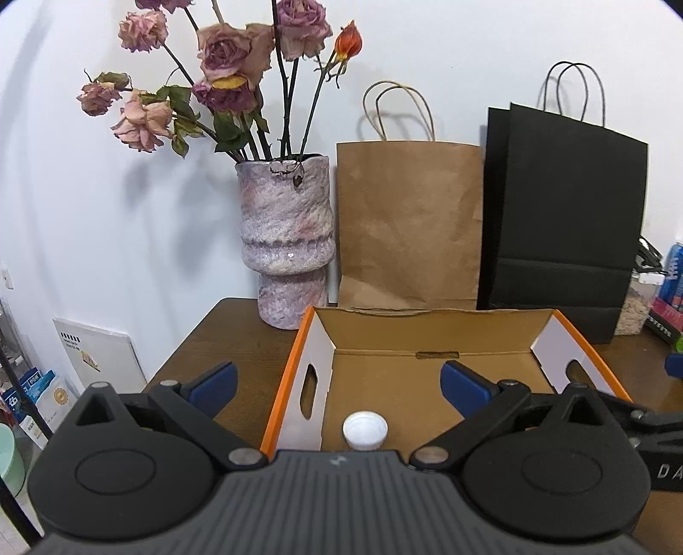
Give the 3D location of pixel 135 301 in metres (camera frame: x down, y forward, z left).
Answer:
(0.038, 0.633, 0.480)

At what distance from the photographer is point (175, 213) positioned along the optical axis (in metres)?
0.525

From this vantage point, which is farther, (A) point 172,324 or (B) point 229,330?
(A) point 172,324

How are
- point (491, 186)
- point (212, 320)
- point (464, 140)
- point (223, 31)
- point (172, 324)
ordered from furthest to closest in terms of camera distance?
1. point (172, 324)
2. point (212, 320)
3. point (464, 140)
4. point (491, 186)
5. point (223, 31)

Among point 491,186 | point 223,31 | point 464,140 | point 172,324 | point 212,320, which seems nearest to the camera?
point 223,31

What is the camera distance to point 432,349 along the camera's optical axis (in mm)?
390

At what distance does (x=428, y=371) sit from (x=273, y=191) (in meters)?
0.283

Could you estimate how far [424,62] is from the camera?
0.366 m

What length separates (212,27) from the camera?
20.6cm

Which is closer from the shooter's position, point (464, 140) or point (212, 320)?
point (464, 140)

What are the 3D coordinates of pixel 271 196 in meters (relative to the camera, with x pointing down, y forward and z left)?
(-0.104, 0.360, 0.081)

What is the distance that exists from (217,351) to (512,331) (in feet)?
1.290

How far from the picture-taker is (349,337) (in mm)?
390

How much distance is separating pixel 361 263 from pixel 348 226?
0.186 ft

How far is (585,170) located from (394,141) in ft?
0.861

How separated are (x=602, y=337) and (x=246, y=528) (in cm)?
55.1

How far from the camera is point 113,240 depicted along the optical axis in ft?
1.874

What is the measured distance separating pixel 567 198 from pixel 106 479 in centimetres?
46.2

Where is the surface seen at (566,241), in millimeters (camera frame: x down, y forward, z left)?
(-57, 340, -298)

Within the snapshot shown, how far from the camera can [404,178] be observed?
0.396 meters

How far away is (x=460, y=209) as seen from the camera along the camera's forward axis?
39.3 centimetres

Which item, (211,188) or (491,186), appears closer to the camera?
(491,186)

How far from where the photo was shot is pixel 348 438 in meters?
0.263
